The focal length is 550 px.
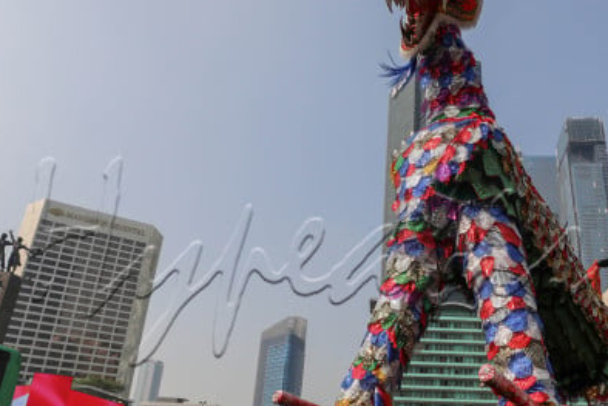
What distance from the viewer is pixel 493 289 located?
3086 millimetres

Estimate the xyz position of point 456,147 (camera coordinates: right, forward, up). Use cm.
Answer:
(102, 358, 37)

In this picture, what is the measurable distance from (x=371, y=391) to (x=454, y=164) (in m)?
1.54

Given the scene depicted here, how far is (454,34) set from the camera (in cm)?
442

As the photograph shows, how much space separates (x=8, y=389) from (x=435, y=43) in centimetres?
972

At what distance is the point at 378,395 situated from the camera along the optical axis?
9.46 ft

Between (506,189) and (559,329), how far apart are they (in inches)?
57.0

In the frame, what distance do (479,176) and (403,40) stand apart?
1654 mm

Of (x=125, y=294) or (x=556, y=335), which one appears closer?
(x=556, y=335)

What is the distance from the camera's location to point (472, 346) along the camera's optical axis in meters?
64.8

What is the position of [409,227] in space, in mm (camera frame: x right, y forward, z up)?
(697, 3505, -158)

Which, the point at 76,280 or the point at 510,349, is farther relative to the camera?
the point at 76,280

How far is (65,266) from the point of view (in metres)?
78.5

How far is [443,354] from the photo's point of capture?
64.1 meters

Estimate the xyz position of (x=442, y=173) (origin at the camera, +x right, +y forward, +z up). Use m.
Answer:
(0.91, 3.51, 0.19)

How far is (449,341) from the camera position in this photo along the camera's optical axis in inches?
2534

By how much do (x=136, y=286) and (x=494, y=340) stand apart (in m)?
75.0

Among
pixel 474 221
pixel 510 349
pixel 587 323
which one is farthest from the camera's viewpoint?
pixel 587 323

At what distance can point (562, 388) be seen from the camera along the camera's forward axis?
4.46 meters

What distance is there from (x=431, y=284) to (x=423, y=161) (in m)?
0.85

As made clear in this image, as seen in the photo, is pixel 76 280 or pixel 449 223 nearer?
pixel 449 223

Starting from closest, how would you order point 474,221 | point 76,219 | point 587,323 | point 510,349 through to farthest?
point 510,349 → point 474,221 → point 587,323 → point 76,219

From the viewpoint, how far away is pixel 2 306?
1721 centimetres
